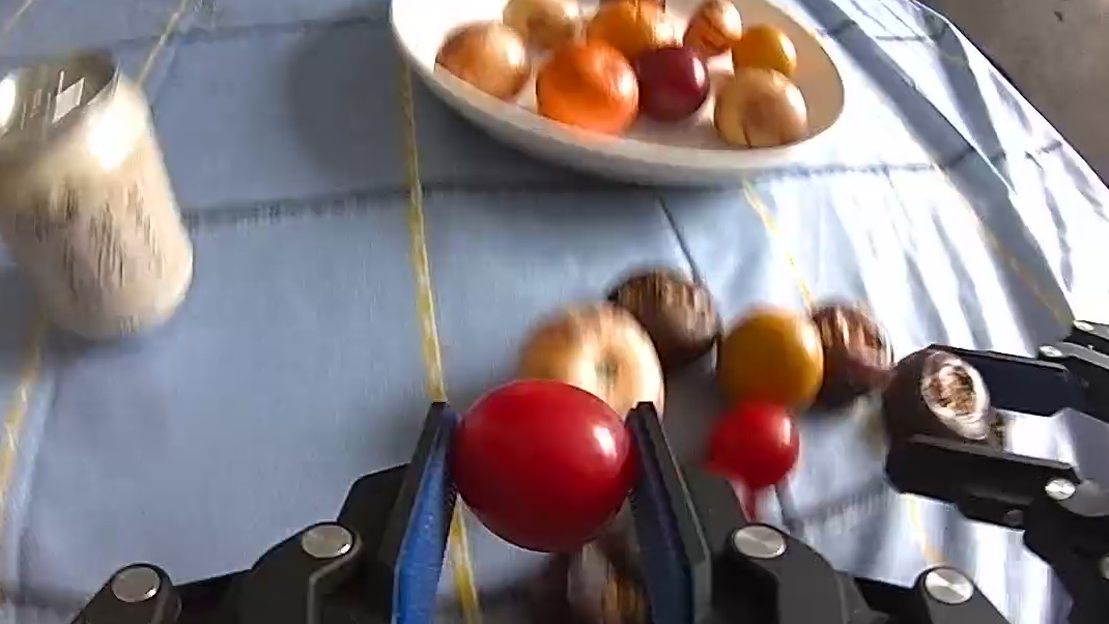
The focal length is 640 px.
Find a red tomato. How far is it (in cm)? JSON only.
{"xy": [543, 464], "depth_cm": 10.1}
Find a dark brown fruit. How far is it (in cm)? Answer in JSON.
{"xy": [597, 602], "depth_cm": 14.6}
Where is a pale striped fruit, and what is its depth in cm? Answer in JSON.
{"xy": [597, 356], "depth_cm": 18.5}
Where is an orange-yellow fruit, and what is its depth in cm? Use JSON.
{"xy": [768, 358], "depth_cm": 19.5}
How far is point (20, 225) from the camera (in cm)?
14.3
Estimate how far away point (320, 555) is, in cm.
7.5
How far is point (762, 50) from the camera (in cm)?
32.7
